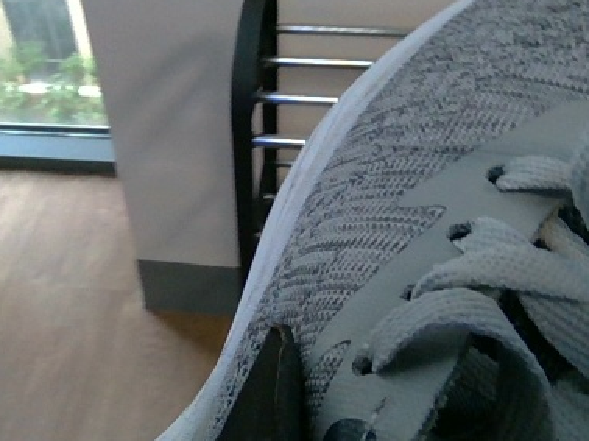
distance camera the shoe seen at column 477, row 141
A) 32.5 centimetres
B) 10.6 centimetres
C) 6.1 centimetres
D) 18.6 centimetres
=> B
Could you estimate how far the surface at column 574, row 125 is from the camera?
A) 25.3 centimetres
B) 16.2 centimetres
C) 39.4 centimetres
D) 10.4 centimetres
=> D
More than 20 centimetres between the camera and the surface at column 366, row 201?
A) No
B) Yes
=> A
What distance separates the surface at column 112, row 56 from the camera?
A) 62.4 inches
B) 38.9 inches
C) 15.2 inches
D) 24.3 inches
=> D
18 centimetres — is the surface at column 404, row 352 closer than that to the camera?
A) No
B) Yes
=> B
